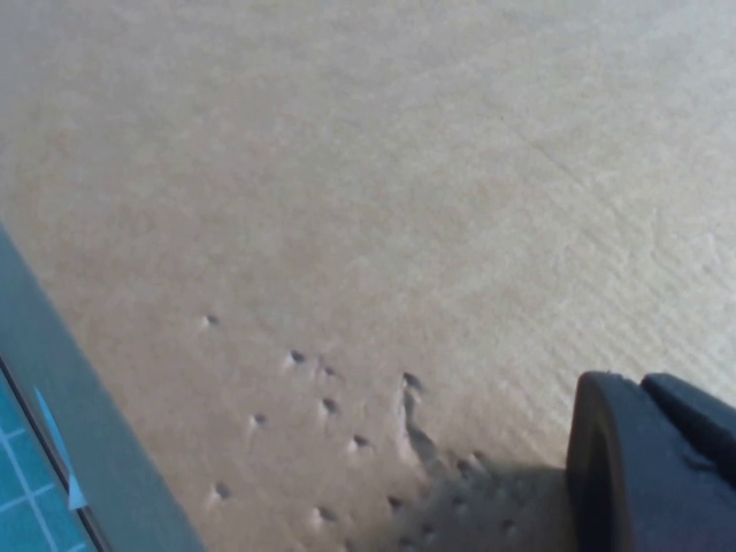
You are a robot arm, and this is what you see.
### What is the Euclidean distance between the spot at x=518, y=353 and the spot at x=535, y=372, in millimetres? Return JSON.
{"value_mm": 5}

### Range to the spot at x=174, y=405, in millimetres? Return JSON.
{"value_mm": 131}

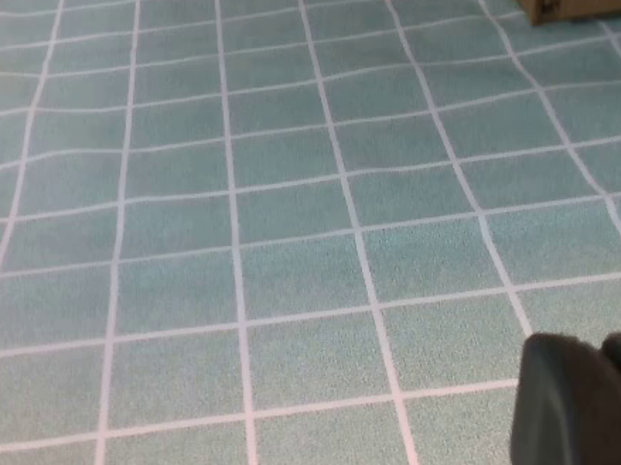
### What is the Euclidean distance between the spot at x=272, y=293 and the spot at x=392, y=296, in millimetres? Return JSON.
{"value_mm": 46}

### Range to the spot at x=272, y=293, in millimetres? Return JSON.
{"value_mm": 335}

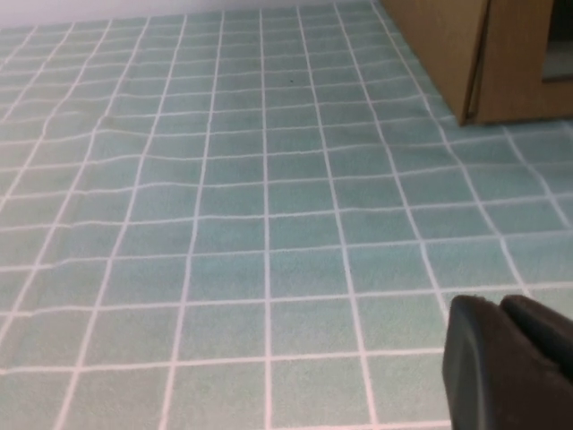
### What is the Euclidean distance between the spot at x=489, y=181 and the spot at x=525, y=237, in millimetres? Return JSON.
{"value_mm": 65}

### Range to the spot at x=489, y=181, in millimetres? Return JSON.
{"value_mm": 408}

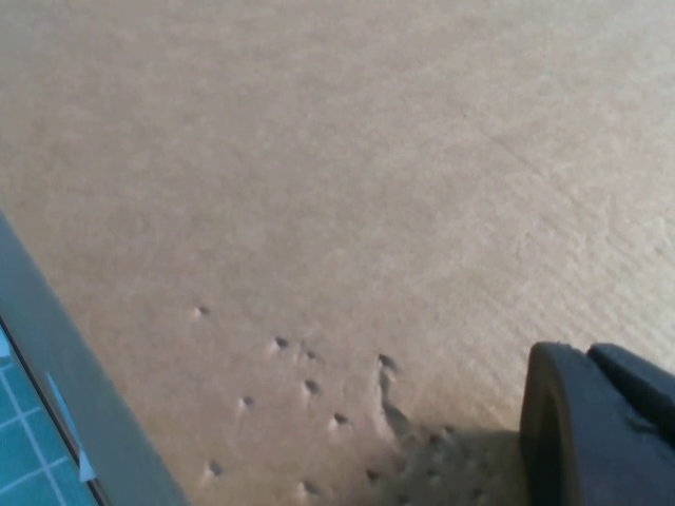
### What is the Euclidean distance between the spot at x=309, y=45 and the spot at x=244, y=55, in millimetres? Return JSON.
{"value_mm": 22}

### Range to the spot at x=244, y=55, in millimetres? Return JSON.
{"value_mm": 201}

